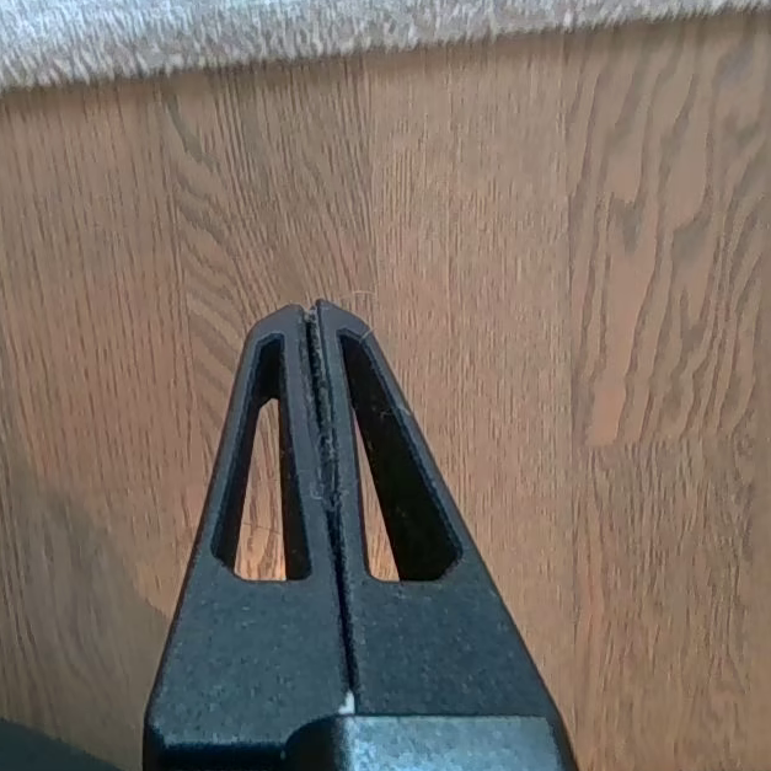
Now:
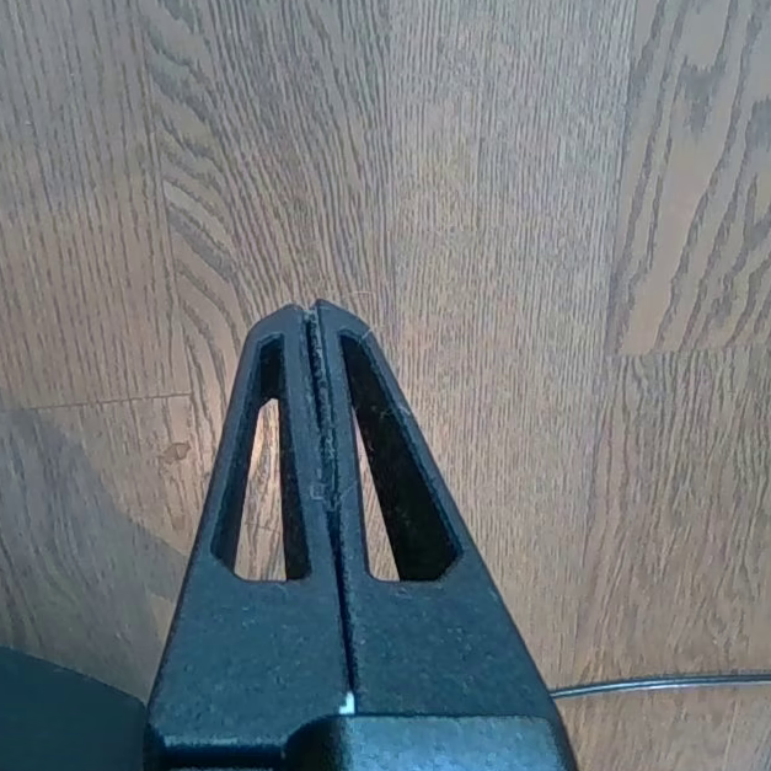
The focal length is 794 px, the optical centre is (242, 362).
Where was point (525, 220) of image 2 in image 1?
[492, 326]
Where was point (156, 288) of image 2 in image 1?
[178, 384]
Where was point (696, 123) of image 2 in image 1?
[628, 245]
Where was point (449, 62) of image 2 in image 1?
[420, 197]
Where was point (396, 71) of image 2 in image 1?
[377, 204]
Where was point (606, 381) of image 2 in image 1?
[577, 470]
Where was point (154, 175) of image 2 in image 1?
[178, 288]
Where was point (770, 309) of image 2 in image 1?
[715, 404]
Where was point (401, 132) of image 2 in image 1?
[383, 252]
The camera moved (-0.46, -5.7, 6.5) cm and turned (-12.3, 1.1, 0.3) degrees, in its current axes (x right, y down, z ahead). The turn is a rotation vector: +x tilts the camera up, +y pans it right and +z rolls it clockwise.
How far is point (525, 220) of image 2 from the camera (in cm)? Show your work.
Match in image 1: (492, 326)
Lens distortion: small
Without the rotation = (492, 326) rotated by (12.3, -1.1, -0.3) degrees = (483, 150)
Disparity in y = 150 - 220 = -70 px
Pixels from centre = 150 - 362 = -212 px
Depth = (focal length · move down - pixels from centre · move ahead) / disparity = (794 · (-5.7) - (-212) · 6.5) / (-70) = (-4525.8 - (-1378)) / (-70) = -3147.8 / (-70) = 45.0 cm
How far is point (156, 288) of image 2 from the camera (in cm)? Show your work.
Match in image 1: (178, 384)
Lens distortion: small
Without the rotation = (178, 384) rotated by (12.3, -1.1, -0.3) degrees = (161, 212)
Disparity in y = 212 - 288 = -76 px
Pixels from centre = 212 - 362 = -150 px
Depth = (focal length · move down - pixels from centre · move ahead) / disparity = (794 · (-5.7) - (-150) · 6.5) / (-76) = (-4525.8 - (-975)) / (-76) = -3550.8 / (-76) = 46.7 cm
